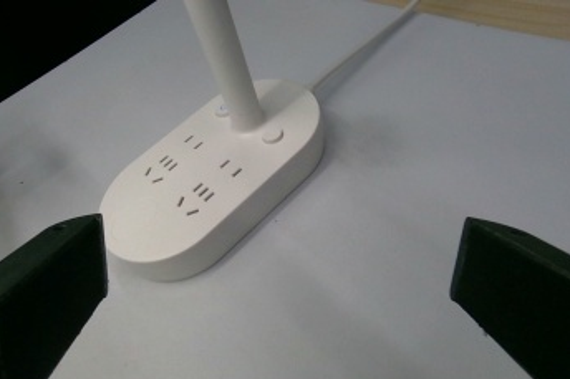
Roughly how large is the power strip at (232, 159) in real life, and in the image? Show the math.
Real size ≈ 17.4 cm
Edges: (119, 259), (310, 92)
Size in pixels = √((310 - 119)² + (259 - 92)²) = 254 px
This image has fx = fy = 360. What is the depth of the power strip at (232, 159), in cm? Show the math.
Distance = focal length · real size / size in pixels = 360 · 17.4 / 254 = 24.7 cm
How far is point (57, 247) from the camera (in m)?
0.074
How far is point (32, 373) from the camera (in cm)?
6.5
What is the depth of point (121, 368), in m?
0.213
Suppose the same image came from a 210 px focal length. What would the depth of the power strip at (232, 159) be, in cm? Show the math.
Distance = focal length · real size / size in pixels = 210 · 17.4 / 254 = 14.4 cm
